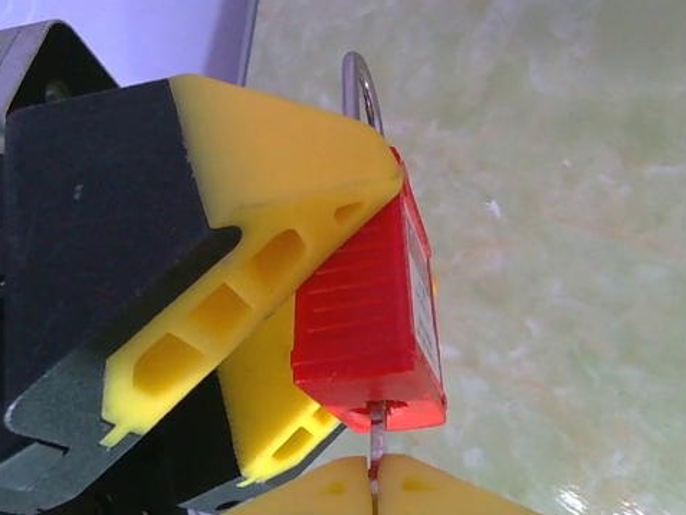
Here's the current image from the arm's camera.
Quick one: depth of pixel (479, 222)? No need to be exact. Around 12 in.
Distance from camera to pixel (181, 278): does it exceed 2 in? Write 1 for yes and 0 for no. 1
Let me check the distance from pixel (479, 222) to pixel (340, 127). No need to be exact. Around 9 in.
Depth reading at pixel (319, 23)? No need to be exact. Around 17 in.
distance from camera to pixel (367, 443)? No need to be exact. Around 15 in.
